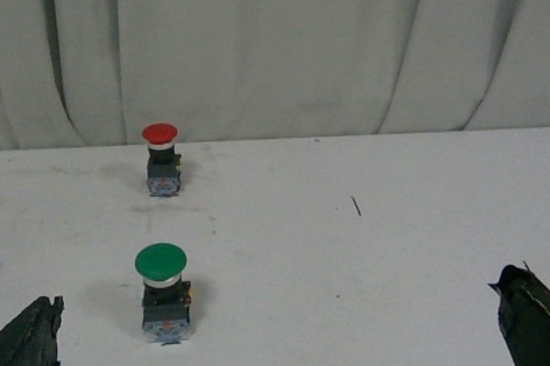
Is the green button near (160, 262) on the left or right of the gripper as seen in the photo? For the green button near (160, 262), it's left.
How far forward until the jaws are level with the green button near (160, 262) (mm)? About 234 mm along the axis.
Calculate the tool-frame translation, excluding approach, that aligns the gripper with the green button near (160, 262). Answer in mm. You'd move 47 mm left and 181 mm down.
